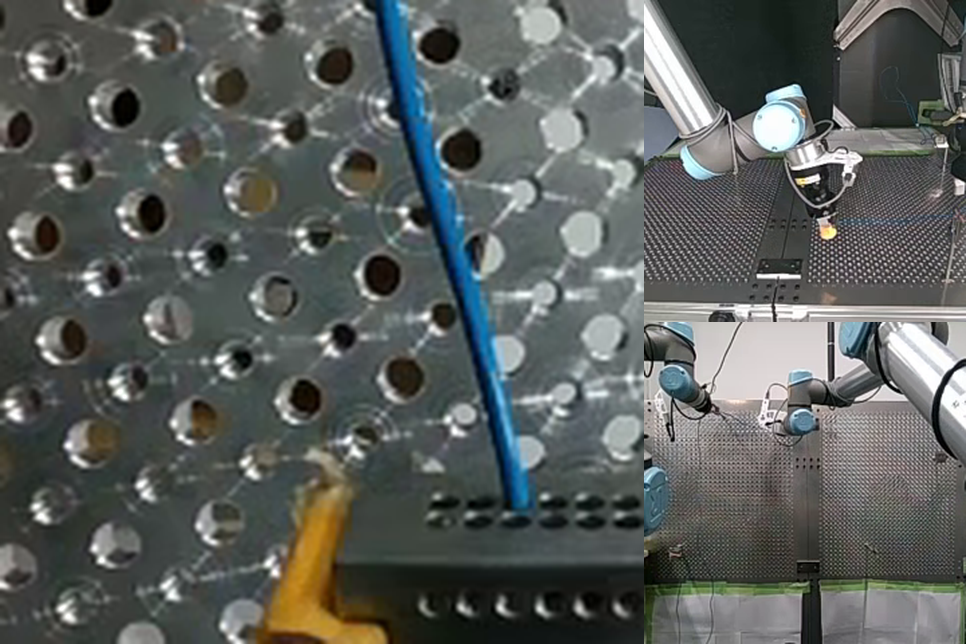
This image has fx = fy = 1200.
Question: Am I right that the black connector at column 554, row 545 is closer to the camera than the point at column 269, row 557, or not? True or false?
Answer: true

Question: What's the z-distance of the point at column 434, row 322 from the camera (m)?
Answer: approx. 0.230 metres

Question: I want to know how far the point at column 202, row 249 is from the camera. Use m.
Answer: approx. 0.234 metres

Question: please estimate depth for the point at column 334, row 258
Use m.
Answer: approx. 0.230 metres

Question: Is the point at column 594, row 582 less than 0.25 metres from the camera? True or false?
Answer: true

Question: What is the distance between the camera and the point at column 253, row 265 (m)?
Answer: approx. 0.232 metres

